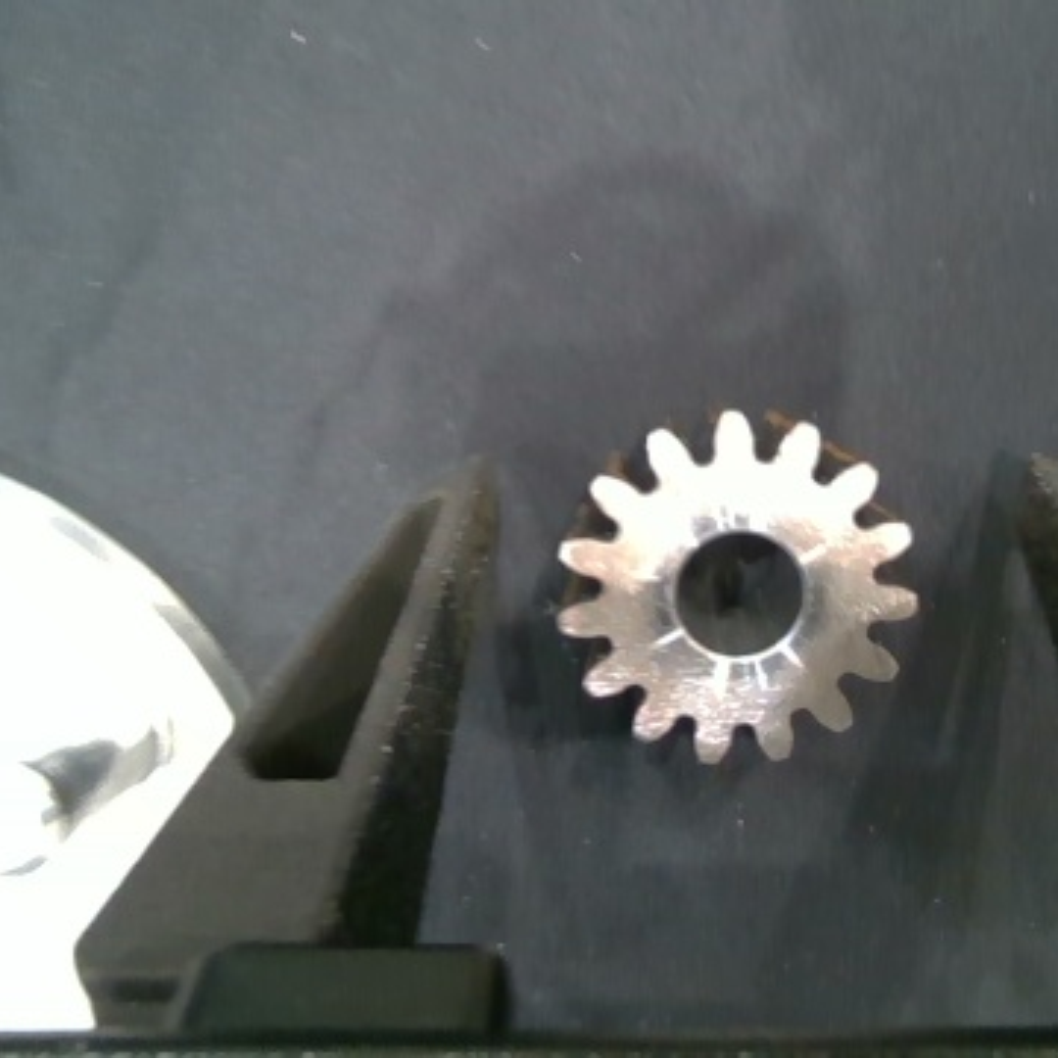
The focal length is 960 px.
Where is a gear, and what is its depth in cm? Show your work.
Location: (742, 509)
Edge pixels: (722, 416), (746, 723)
Apparent size = √((746 − 722)² + (723 − 416)²) = 308 px
Actual size ≈ 3.7 cm
Distance from the camera = focal length × actual size ÷ apparent size = 960 × 3.7 ÷ 308 = 11.5 cm
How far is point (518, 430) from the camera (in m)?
0.131
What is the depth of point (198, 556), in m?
0.135
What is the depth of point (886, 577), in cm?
13.7
